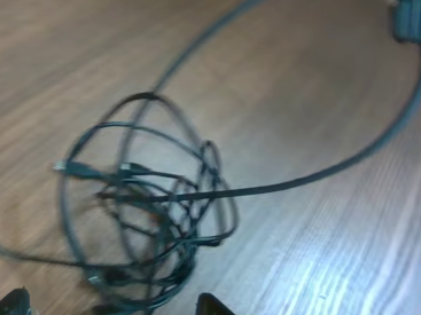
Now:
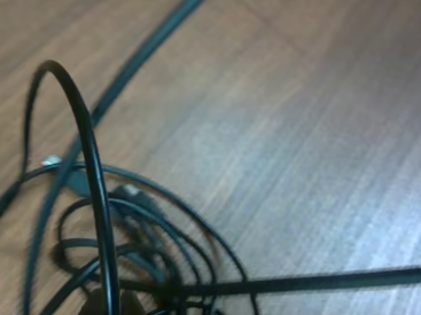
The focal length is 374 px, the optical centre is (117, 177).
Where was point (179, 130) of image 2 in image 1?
[158, 137]
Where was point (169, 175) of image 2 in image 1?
[149, 164]
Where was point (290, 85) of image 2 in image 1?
[231, 121]
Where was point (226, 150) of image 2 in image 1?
[186, 154]
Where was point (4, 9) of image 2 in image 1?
[53, 41]
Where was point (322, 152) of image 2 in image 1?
[246, 166]
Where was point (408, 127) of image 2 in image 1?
[301, 160]
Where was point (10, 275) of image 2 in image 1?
[48, 206]
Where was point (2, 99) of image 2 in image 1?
[50, 98]
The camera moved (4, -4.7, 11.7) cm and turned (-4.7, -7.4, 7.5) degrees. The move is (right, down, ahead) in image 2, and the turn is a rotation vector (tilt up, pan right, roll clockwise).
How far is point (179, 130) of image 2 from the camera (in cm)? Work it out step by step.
Same point in image 1: (158, 137)
Lens distortion: small
Corrected for the turn = (158, 137) rotated by (4.7, 7.4, -7.5) degrees = (201, 96)
Shift in y = 96 − 130 = -34 px
Pixels from centre = 96 − 177 = -81 px
Depth = (focal length × move down − pixels from centre × move ahead) / shift = (374 × (-4.7) − (-81) × 11.7) / (-34) = (-1757.8 − (-947.7)) / (-34) = -810.1 / (-34) = 23.8 cm
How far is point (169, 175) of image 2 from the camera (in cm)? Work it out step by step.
Same point in image 1: (149, 164)
Lens distortion: small
Corrected for the turn = (149, 164) rotated by (4.7, 7.4, -7.5) degrees = (195, 125)
Shift in y = 125 − 175 = -50 px
Pixels from centre = 125 − 177 = -52 px
Depth = (focal length × move down − pixels from centre × move ahead) / shift = (374 × (-4.7) − (-52) × 11.7) / (-50) = (-1757.8 − (-608.4)) / (-50) = -1149.4 / (-50) = 23.0 cm
